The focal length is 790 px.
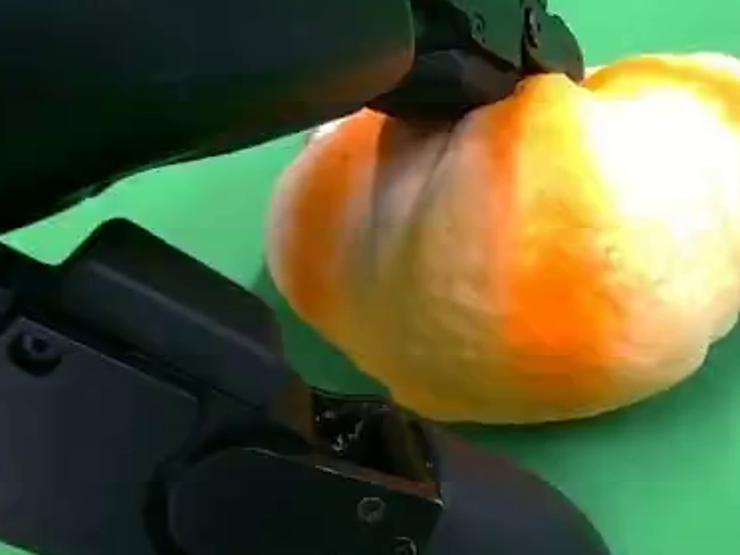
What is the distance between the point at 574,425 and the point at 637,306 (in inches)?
1.30

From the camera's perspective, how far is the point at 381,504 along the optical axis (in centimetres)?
8.6

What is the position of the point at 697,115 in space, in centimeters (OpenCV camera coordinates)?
(5.6, -2.8, 13.2)

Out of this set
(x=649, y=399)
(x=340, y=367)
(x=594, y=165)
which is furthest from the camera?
(x=340, y=367)

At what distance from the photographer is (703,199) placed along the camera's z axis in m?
0.124

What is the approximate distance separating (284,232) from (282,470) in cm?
7.7

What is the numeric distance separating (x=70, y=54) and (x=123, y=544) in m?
0.049

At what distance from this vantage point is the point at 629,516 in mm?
127

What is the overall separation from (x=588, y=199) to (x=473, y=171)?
0.060ft

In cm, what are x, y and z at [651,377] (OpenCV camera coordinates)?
(4.6, 1.6, 12.4)

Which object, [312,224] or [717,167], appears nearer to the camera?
[717,167]

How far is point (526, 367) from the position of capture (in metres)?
0.124

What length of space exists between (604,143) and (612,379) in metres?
0.038

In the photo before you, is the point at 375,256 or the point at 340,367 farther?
the point at 340,367

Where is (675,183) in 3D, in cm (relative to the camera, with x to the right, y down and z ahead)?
(4.9, -1.5, 12.2)

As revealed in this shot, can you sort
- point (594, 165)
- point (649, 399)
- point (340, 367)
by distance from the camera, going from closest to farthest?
point (594, 165) → point (649, 399) → point (340, 367)

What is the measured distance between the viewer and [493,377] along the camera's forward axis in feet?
0.416

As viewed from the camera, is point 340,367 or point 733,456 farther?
point 340,367

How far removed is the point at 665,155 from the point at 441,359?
0.163ft

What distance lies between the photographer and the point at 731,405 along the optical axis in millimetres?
133

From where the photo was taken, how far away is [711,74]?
138 mm

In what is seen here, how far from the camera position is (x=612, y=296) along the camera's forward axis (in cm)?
11.9

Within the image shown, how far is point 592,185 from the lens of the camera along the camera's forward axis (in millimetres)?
119
